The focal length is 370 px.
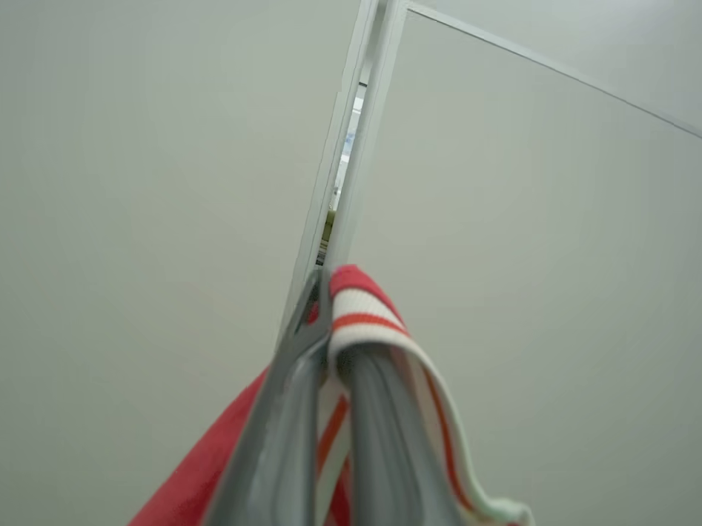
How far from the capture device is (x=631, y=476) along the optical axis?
2.513 ft

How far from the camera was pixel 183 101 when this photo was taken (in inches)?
19.91

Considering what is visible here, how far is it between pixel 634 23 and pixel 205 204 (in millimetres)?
915

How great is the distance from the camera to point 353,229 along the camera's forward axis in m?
0.584

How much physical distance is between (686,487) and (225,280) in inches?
44.39

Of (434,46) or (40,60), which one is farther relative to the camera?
(434,46)

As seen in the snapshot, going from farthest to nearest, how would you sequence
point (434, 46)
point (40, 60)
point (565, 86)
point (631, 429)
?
point (631, 429), point (565, 86), point (434, 46), point (40, 60)

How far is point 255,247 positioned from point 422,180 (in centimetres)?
29.6

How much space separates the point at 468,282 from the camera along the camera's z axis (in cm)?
64.2

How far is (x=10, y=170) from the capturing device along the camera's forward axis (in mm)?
435

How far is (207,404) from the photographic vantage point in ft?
1.687

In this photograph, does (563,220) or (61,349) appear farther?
(563,220)

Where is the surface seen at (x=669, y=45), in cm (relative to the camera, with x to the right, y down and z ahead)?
(68.2, -46.7, 75.7)

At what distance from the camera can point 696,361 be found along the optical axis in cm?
81.3

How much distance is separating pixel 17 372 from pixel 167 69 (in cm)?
45.4

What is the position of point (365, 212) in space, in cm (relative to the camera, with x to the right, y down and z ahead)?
(2.2, -8.2, 58.8)

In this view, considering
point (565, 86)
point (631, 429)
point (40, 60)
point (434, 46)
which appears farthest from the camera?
point (631, 429)

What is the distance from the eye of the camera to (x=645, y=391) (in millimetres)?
770

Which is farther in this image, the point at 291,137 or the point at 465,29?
the point at 465,29

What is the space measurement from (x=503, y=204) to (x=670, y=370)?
22.22 inches

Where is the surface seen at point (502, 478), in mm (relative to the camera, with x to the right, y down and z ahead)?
(280, 398, 669)

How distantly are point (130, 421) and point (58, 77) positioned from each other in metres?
0.476

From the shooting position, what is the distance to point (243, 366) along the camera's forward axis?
53.1cm
